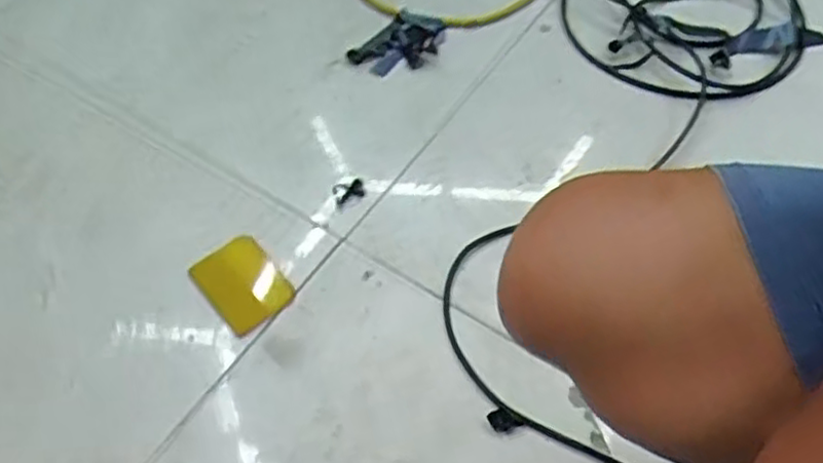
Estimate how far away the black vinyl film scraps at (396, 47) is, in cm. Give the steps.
Edge pixels: (371, 73), (440, 19)
True span ≈ 11.2 cm
Apparent span = √((440 - 371)² + (73 - 19)²) = 88 px
Focal length ≈ 730 px
Distance = focal length · true span / apparent span = 730 · 11.2 / 88 = 92.9 cm
